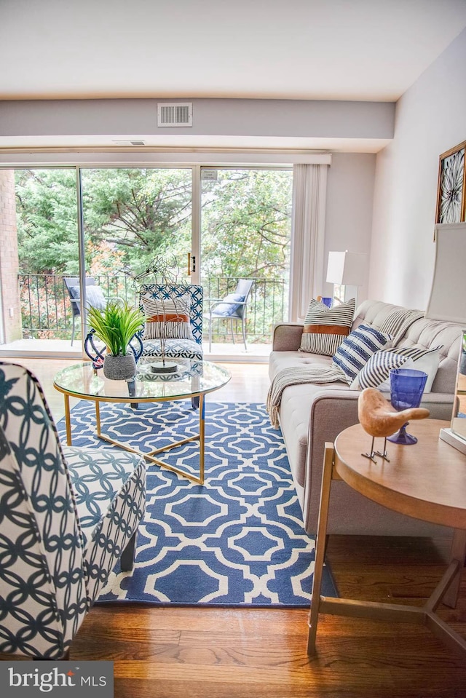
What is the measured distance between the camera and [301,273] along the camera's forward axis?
5.02 metres

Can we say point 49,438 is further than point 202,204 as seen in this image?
No

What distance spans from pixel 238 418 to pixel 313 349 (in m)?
0.75

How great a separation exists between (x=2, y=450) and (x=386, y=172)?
4.47 meters

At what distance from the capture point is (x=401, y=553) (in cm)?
190

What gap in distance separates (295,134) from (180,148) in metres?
1.22

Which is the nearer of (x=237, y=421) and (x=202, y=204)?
(x=237, y=421)

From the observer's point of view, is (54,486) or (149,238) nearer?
(54,486)

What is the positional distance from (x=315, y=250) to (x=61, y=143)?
2724 mm

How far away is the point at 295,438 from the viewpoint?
2020mm

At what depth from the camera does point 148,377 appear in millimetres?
2582

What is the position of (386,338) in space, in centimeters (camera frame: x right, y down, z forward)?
(85, -6, 265)

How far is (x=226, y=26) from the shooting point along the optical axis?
116 inches

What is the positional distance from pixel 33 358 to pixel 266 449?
11.6 ft

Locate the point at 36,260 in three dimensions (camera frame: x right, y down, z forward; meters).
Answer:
(-2.42, -1.10, 5.90)

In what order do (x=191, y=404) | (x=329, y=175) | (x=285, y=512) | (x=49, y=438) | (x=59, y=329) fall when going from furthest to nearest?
(x=59, y=329), (x=329, y=175), (x=191, y=404), (x=285, y=512), (x=49, y=438)

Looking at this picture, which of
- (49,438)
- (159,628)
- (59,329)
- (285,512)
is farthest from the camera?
(59,329)

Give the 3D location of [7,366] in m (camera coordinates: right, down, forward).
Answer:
(-0.41, 0.03, 0.87)

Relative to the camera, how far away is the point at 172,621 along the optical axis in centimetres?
151

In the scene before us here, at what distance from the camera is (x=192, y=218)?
16.7 ft

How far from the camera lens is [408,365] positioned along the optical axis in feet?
6.47

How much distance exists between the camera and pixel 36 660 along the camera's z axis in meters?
1.22

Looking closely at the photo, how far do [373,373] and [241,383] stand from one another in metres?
2.40
